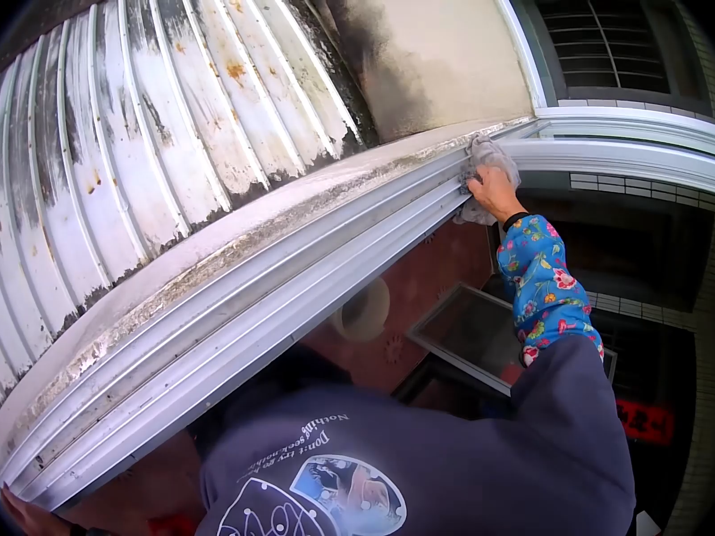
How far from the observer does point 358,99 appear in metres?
1.531

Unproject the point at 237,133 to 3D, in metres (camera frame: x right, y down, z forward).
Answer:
(-0.612, -0.692, 1.197)

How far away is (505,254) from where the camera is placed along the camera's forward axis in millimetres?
361

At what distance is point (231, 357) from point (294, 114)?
1.465 m

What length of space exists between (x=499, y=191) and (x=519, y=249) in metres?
0.106

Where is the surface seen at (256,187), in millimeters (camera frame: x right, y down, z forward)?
(-503, -402, 1274)

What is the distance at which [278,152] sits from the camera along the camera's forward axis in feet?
4.373

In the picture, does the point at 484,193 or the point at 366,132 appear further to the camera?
the point at 366,132

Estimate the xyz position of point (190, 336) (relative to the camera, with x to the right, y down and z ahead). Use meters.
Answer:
(-0.174, 0.071, 0.244)

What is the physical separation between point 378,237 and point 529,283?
21.4cm

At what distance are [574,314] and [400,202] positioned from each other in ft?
0.941

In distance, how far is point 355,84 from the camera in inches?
58.34

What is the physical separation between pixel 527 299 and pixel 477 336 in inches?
51.53

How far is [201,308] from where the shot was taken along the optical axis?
24.9 cm

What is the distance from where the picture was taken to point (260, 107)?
123.0 cm

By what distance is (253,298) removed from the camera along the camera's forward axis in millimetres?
281

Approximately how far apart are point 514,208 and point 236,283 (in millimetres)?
405

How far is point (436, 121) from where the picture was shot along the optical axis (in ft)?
4.083

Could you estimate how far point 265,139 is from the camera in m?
1.276
